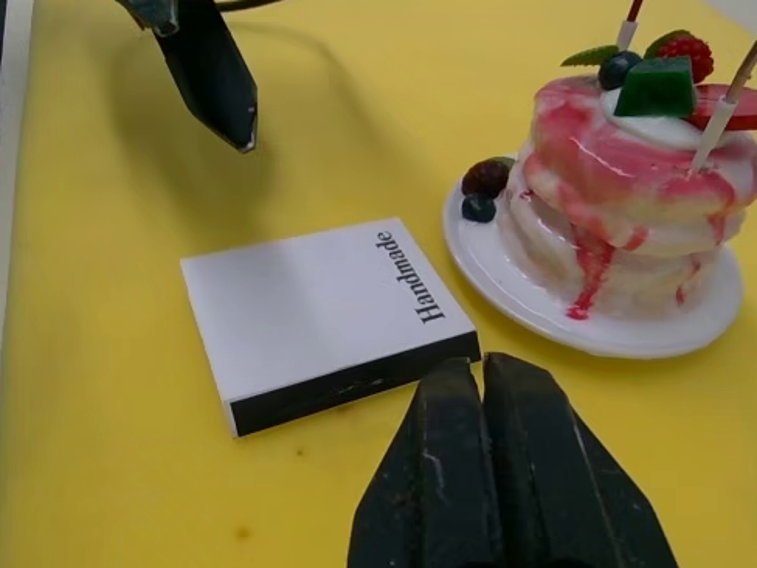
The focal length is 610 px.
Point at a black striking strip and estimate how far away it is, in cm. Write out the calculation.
Pixel: (292, 402)
Endpoints: (235, 420), (477, 343)
Span in pixels = √((477 - 235)² + (420 - 343)²) = 254 px
Actual span ≈ 8.4 cm
Distance from the camera = focal length · actual span / span in pixels = 610 · 8.4 / 254 = 20.2 cm
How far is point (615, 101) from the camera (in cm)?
19.2
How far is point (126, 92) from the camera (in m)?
0.293
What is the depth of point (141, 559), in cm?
15.3
